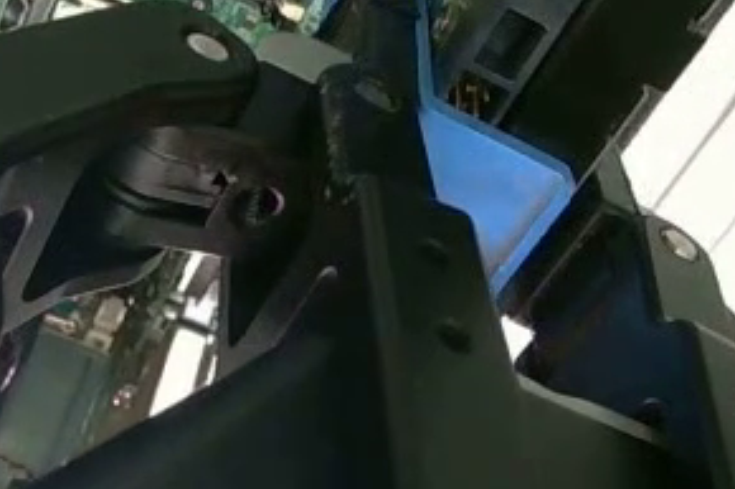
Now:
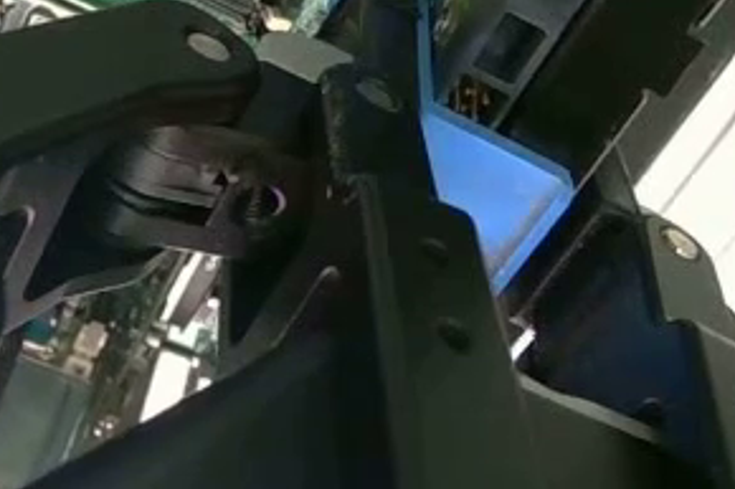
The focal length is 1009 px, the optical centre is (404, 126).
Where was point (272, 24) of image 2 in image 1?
[286, 10]
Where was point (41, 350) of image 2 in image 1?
[63, 324]
